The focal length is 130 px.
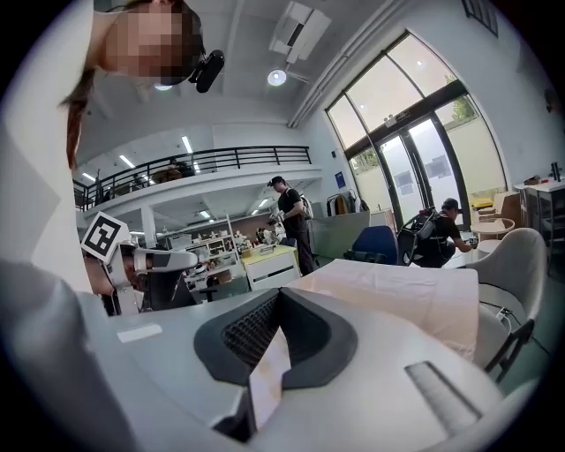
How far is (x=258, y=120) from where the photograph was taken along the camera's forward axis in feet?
13.30

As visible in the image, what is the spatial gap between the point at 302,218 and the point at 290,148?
137.66 inches

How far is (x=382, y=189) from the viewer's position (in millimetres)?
2913

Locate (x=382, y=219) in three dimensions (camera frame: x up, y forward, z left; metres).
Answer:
(0.098, 2.693, -2.379)

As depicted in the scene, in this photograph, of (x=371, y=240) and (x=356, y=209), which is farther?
(x=356, y=209)

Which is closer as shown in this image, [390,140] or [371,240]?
[371,240]

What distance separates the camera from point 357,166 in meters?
3.40

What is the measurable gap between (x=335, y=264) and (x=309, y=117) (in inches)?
213.75

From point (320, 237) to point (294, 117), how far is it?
436.3 centimetres

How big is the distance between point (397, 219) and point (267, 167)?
374.2 centimetres

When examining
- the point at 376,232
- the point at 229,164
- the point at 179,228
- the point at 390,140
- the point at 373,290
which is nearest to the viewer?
the point at 373,290

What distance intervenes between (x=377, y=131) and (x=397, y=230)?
2.56 meters

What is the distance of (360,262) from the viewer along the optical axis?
651 mm

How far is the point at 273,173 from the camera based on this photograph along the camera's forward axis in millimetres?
3771

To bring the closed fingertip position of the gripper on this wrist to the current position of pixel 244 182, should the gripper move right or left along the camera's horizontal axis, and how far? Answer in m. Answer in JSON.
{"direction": "left", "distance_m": 1.007}

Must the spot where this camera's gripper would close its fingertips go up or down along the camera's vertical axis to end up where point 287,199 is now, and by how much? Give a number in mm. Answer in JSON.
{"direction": "up", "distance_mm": 433}

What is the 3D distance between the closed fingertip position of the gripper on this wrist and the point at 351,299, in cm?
43.5

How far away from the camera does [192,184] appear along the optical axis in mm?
2950

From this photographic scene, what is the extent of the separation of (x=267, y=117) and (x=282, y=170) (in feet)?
8.02

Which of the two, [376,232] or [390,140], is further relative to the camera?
[390,140]

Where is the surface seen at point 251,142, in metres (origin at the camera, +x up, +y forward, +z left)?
(2.682, 3.955, 1.004)

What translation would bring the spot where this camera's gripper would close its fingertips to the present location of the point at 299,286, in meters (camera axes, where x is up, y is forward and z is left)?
(-0.250, 0.495, -0.094)

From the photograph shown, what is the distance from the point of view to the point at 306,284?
60.0 cm

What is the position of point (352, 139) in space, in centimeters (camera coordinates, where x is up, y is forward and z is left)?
(247.3, 328.1, -210.2)

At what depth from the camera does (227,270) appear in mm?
3694

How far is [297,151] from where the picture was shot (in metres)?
4.49

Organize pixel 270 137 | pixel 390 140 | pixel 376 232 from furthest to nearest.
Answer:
1. pixel 270 137
2. pixel 390 140
3. pixel 376 232
